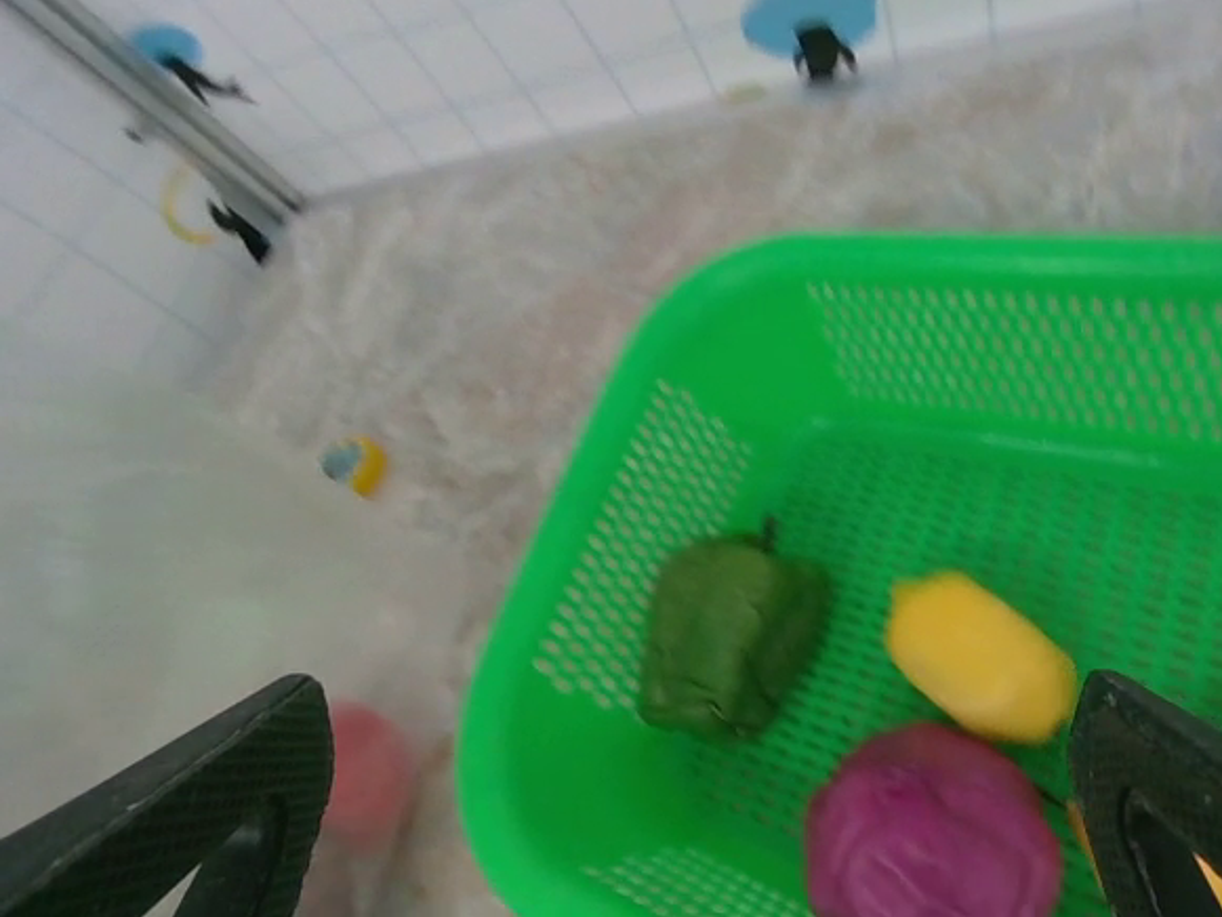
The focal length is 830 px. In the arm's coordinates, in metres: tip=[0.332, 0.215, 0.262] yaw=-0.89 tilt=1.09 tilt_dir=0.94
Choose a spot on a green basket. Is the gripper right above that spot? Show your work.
Green basket: at (1090, 425)
Spot straight below the gripper: (986, 855)
Gap right in the image ≈ 0.061 m
Gap up in the image ≈ 0.153 m
Image right, in the arm's axes = (cos(yaw), sin(yaw)) = (cos(-0.89), sin(-0.89)) = (0.629, -0.777)
Image up, in the arm's axes = (-sin(yaw), cos(yaw)) = (0.777, 0.629)
Move = gap right × image right + gap up × image up = 0.061 × (0.629, -0.777) + 0.153 × (0.777, 0.629) = (0.157, 0.049) m
New position = tip + move = (0.332, 0.215) + (0.157, 0.049) = (0.489, 0.264) m
Length of the move = √(0.157² + 0.049²) = 0.164 m
Lined up (within 0.02 m)? 0.164 ≥ 0.02, so no
